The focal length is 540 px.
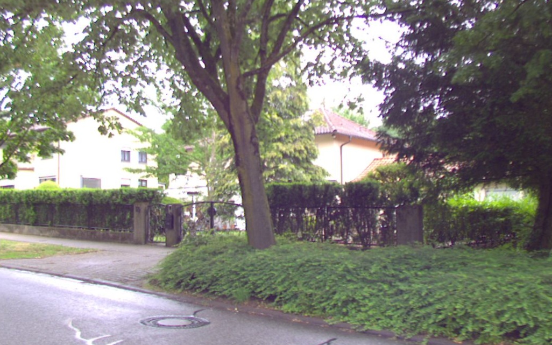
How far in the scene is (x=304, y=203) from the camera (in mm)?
13984

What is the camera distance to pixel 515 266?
24.9 feet

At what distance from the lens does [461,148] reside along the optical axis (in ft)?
40.9

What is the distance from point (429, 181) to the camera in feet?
43.1

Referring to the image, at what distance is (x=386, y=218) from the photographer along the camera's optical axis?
41.8 feet

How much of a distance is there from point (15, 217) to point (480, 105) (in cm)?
2044

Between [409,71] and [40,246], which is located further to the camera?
[40,246]

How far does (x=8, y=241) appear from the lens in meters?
20.0

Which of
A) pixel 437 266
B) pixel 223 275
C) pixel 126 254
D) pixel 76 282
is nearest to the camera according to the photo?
pixel 437 266

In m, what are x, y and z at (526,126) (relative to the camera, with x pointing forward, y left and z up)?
(9.84, -4.48, 0.80)

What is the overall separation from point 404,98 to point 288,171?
29.2ft

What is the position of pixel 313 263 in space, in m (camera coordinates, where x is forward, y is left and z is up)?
(8.20, -0.57, -1.36)

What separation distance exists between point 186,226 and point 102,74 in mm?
6583

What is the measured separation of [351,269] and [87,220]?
1438cm

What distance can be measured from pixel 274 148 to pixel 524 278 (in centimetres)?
784

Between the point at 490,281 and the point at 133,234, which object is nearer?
the point at 490,281

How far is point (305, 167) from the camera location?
69.1 ft

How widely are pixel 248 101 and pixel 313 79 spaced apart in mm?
4467

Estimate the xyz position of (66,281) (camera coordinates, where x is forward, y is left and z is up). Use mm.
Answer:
(10791, 4297, -2184)

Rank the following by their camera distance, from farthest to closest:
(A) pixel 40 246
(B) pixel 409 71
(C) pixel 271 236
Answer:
1. (A) pixel 40 246
2. (B) pixel 409 71
3. (C) pixel 271 236

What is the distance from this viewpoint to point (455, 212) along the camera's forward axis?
1443cm

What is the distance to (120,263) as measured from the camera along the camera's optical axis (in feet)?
43.9

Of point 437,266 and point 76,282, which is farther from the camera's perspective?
point 76,282
